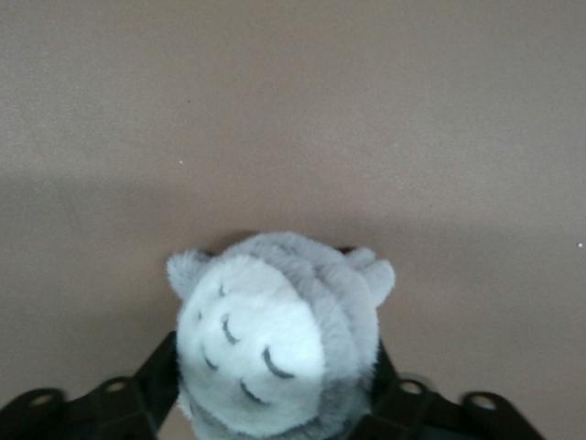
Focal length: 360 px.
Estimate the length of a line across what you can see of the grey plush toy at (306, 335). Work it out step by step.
Real size ≈ 7.4 cm
Edge pixels: (177, 335), (379, 335)
Apparent size = 379 - 177 = 202 px
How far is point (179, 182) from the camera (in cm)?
16.9
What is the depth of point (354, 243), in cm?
18.6
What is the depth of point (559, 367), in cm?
21.7
